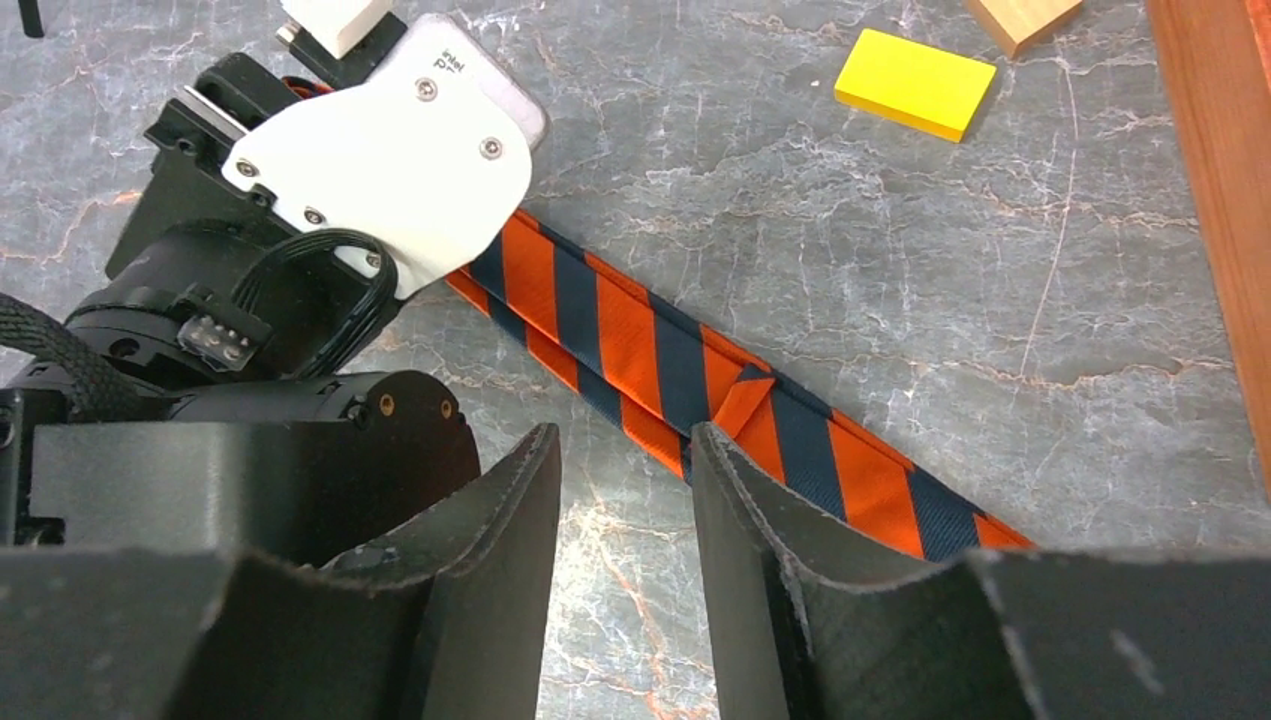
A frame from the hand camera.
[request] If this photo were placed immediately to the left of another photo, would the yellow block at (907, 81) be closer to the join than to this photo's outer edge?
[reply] Yes.
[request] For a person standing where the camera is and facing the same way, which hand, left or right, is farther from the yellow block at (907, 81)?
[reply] Left.
